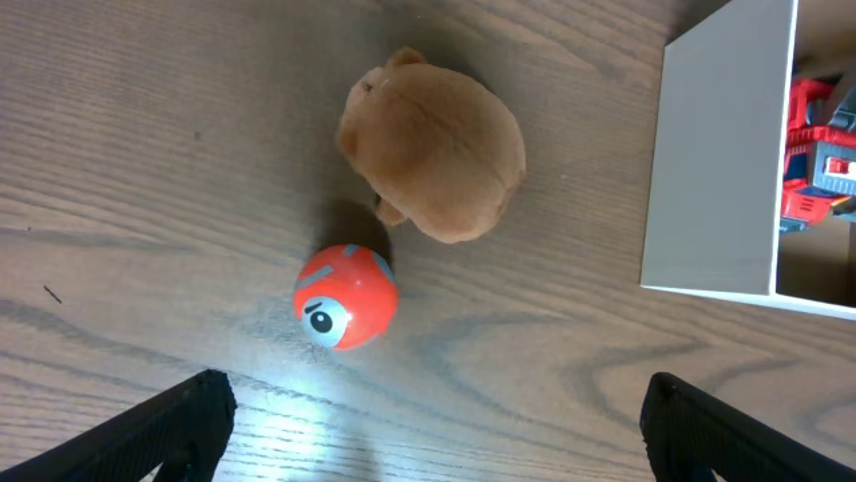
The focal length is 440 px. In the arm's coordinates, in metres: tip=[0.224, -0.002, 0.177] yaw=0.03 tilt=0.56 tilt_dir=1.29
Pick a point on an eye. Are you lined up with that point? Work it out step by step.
Eye: at (325, 320)
Spot straight below the gripper: (379, 323)
Gap right in the picture ≈ -0.028 m
Gap up in the picture ≈ 0.002 m
Picture right, in the arm's axes = (cos(yaw), sin(yaw)) = (cos(0.03), sin(0.03)) = (1.000, 0.030)
Picture up, in the arm's axes = (-sin(yaw), cos(yaw)) = (-0.030, 1.000)
Move = gap right × picture right + gap up × picture up = -0.028 × (1.000, 0.030) + 0.002 × (-0.030, 1.000) = (-0.028, 0.001) m
New position = tip + move = (0.224, -0.002) + (-0.028, 0.001) = (0.196, -0.001) m
Length of the move = √((-0.028)² + 0.001²) = 0.028 m
Lined up (within 0.02 m)? 0.028 ≥ 0.02, so no
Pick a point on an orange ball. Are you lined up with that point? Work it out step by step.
Orange ball: at (345, 292)
Spot straight below the gripper: (379, 323)
Gap right in the picture ≈ -0.019 m
Gap up in the picture ≈ 0.017 m
Picture right, in the arm's axes = (cos(yaw), sin(yaw)) = (cos(0.03), sin(0.03)) = (1.000, 0.030)
Picture up, in the arm's axes = (-sin(yaw), cos(yaw)) = (-0.030, 1.000)
Move = gap right × picture right + gap up × picture up = -0.019 × (1.000, 0.030) + 0.017 × (-0.030, 1.000) = (-0.020, 0.016) m
New position = tip + move = (0.224, -0.002) + (-0.020, 0.016) = (0.204, 0.014) m
Length of the move = √((-0.020)² + 0.016²) = 0.026 m
Lined up (within 0.02 m)? 0.026 ≥ 0.02, so no
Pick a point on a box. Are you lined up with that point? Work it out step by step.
Box: at (717, 255)
Spot straight below the gripper: (379, 323)
Gap right in the picture ≈ 0.188 m
Gap up in the picture ≈ 0.038 m
Picture right, in the arm's axes = (cos(yaw), sin(yaw)) = (cos(0.03), sin(0.03)) = (1.000, 0.030)
Picture up, in the arm's axes = (-sin(yaw), cos(yaw)) = (-0.030, 1.000)
Move = gap right × picture right + gap up × picture up = 0.188 × (1.000, 0.030) + 0.038 × (-0.030, 1.000) = (0.187, 0.044) m
New position = tip + move = (0.224, -0.002) + (0.187, 0.044) = (0.411, 0.042) m
Length of the move = √(0.187² + 0.044²) = 0.192 m
Lined up (within 0.02 m)? 0.192 ≥ 0.02, so no
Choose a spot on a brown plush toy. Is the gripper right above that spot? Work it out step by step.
Brown plush toy: at (430, 135)
Spot straight below the gripper: (379, 323)
Gap right in the picture ≈ 0.021 m
Gap up in the picture ≈ 0.094 m
Picture right, in the arm's axes = (cos(yaw), sin(yaw)) = (cos(0.03), sin(0.03)) = (1.000, 0.030)
Picture up, in the arm's axes = (-sin(yaw), cos(yaw)) = (-0.030, 1.000)
Move = gap right × picture right + gap up × picture up = 0.021 × (1.000, 0.030) + 0.094 × (-0.030, 1.000) = (0.018, 0.095) m
New position = tip + move = (0.224, -0.002) + (0.018, 0.095) = (0.242, 0.093) m
Length of the move = √(0.018² + 0.095²) = 0.097 m
Lined up (within 0.02 m)? 0.097 ≥ 0.02, so no
